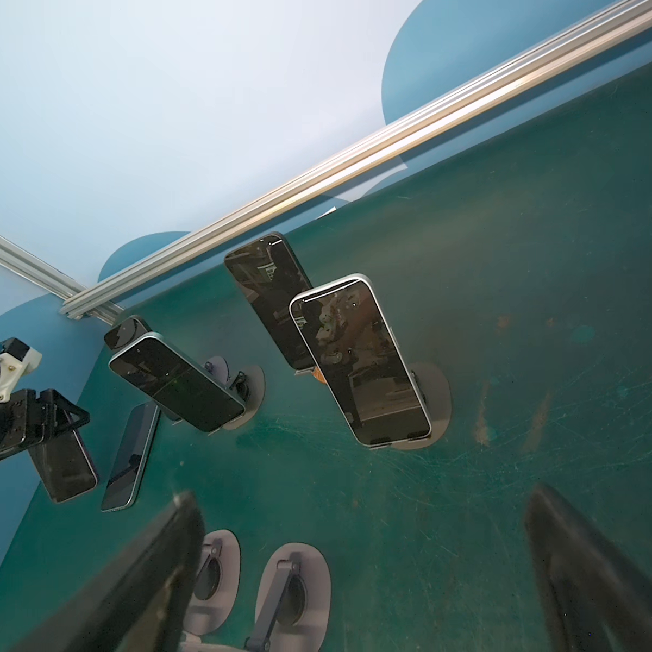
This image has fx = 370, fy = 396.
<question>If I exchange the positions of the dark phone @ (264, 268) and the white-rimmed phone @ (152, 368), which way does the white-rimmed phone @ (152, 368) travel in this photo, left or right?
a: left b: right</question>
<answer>b</answer>
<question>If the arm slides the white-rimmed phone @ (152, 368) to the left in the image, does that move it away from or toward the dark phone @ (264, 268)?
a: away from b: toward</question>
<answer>a</answer>
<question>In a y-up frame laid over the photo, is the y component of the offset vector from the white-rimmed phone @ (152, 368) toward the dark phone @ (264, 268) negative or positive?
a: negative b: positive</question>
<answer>b</answer>
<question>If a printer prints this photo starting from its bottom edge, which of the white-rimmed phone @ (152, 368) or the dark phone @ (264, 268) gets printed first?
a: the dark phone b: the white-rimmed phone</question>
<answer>b</answer>
